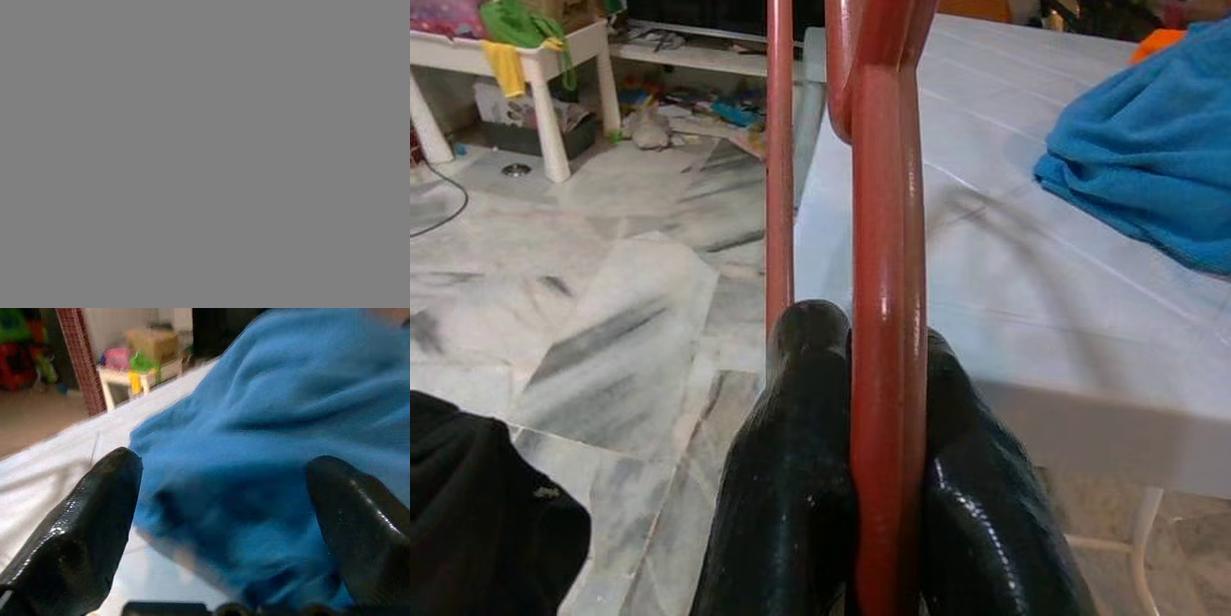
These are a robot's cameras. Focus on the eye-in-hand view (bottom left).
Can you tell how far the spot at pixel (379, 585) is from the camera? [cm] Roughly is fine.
7 centimetres.
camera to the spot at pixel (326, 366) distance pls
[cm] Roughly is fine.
10 centimetres.
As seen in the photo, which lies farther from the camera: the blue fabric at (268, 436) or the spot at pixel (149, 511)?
The spot at pixel (149, 511).
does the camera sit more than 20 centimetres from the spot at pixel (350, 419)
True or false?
False.
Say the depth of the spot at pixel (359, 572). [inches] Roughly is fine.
3 inches.
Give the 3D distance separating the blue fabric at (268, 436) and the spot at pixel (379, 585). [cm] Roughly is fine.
6 centimetres.
